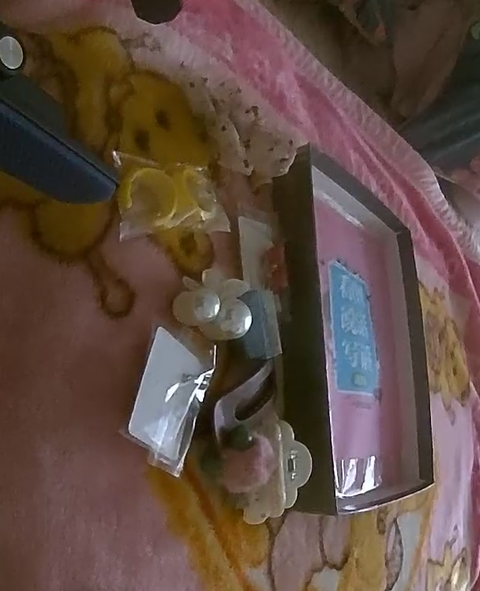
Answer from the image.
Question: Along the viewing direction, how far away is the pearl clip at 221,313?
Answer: The depth is 28.7 cm.

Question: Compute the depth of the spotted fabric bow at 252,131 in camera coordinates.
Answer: 35.3 cm.

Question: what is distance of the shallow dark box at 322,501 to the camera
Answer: Maybe 31.8 cm.

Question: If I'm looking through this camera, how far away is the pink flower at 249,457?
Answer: Depth: 26.7 cm.

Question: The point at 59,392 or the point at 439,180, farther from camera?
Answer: The farther one is the point at 439,180.

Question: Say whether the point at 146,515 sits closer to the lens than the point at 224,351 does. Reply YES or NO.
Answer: YES

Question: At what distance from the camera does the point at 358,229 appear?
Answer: The depth is 53.0 cm.

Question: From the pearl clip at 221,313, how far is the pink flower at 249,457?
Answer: Best guess: 8.6 cm.

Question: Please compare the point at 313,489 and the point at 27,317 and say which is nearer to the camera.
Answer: I'd say the point at 27,317.

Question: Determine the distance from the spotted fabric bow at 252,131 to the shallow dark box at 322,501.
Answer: Just about 27.6 cm.

